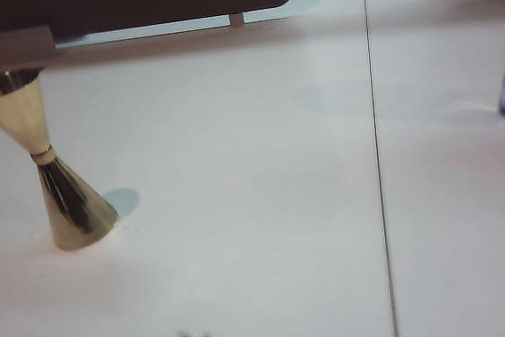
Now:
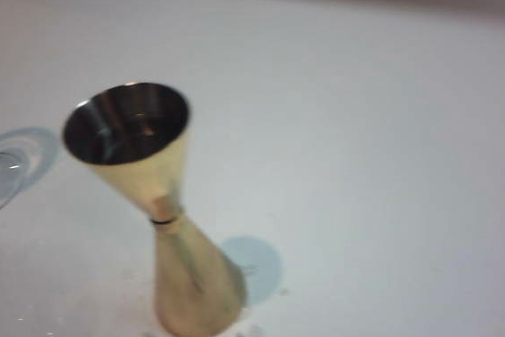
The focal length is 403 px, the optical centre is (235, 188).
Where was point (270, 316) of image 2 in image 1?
[136, 218]
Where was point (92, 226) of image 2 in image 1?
[1, 220]
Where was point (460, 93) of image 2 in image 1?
[242, 86]
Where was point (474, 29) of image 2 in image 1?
[249, 54]
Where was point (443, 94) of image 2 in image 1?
[232, 90]
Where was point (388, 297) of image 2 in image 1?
[206, 187]
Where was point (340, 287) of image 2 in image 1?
[177, 192]
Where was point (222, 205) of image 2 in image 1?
[96, 181]
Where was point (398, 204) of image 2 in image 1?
[209, 146]
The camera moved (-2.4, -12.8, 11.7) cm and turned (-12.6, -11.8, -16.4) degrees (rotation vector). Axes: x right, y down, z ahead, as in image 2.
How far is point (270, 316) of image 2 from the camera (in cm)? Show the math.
In image 1: (136, 218)
Lens distortion: small
Without the rotation = (136, 218) rotated by (12.6, 11.8, 16.4) degrees = (228, 113)
Disparity in y = 113 - 316 = -203 px
Pixels from centre = 113 - 188 = -75 px
Depth = (focal length · move down - pixels from centre · move ahead) / disparity = (403 · (-12.8) - (-75) · 11.7) / (-203) = (-5158.4 - (-877.5)) / (-203) = -4280.9 / (-203) = 21.1 cm
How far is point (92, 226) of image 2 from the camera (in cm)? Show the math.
In image 1: (1, 220)
Lens distortion: small
Without the rotation = (1, 220) rotated by (12.6, 11.8, 16.4) degrees = (109, 81)
Disparity in y = 81 - 226 = -145 px
Pixels from centre = 81 - 188 = -107 px
Depth = (focal length · move down - pixels from centre · move ahead) / disparity = (403 · (-12.8) - (-107) · 11.7) / (-145) = (-5158.4 - (-1251.9)) / (-145) = -3906.5 / (-145) = 26.9 cm
